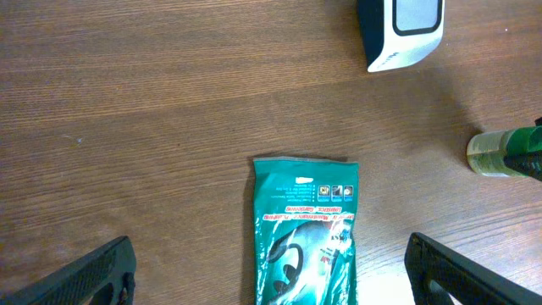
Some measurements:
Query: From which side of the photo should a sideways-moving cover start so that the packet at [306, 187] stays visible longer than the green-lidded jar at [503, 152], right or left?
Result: right
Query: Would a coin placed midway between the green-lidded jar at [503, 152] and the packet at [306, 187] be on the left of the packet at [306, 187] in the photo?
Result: no
